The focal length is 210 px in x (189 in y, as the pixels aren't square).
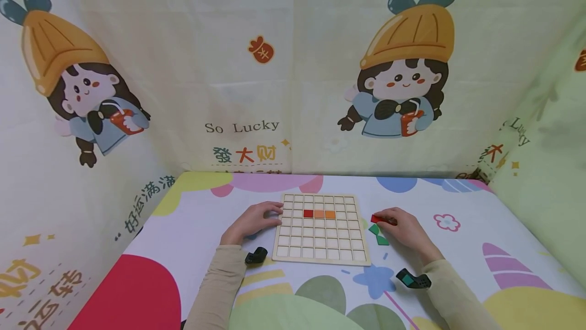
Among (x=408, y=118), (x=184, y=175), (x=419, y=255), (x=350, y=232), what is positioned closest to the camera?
(x=419, y=255)

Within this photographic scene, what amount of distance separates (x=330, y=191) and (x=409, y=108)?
33.9 centimetres

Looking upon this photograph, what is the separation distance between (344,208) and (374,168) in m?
0.217

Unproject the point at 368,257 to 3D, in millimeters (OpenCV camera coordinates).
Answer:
(169, 235, 481)

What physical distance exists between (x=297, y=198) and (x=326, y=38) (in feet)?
1.507

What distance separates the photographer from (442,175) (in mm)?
723

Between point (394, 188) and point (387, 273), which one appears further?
point (394, 188)

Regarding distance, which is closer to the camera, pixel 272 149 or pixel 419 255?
pixel 419 255

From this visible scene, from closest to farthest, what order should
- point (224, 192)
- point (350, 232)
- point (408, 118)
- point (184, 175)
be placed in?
point (350, 232)
point (408, 118)
point (224, 192)
point (184, 175)

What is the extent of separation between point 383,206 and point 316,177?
22.1 cm

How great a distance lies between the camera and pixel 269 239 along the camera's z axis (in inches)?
20.48

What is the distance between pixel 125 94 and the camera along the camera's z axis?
579 mm

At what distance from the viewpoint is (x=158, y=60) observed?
49.5cm

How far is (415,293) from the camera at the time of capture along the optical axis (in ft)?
1.396

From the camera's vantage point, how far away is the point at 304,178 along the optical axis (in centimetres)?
70.1

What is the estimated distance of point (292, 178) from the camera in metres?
0.702

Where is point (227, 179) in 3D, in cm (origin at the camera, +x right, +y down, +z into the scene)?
(-21.9, 5.4, 70.1)

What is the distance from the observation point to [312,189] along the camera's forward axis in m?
0.652

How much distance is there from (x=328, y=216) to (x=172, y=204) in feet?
1.469

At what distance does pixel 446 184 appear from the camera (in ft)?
2.161

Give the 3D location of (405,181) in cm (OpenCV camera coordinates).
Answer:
(35.2, 5.9, 67.0)

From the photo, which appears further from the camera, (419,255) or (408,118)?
(408,118)

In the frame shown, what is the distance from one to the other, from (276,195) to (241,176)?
0.507 feet
